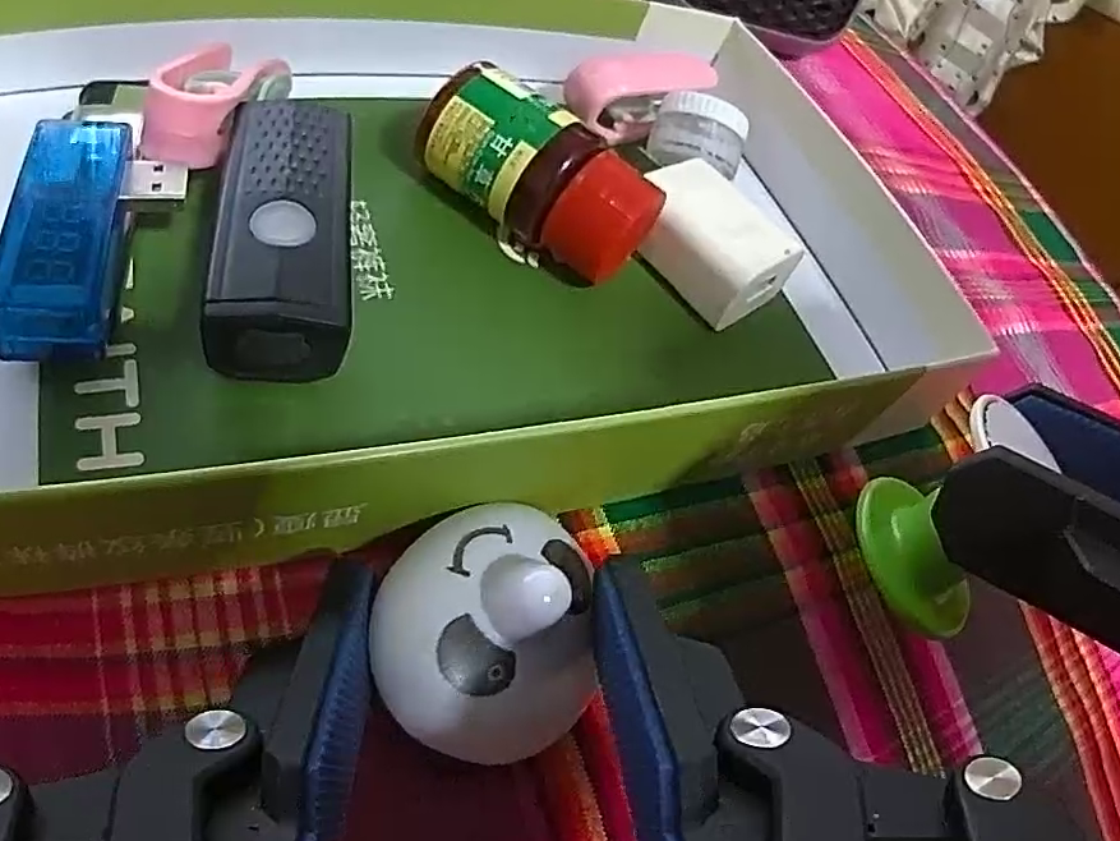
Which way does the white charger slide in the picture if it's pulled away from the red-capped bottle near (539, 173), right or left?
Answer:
right
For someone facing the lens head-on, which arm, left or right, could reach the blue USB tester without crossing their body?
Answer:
right
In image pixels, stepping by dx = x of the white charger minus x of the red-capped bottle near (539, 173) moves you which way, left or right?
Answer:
right
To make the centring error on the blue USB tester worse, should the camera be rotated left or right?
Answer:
right
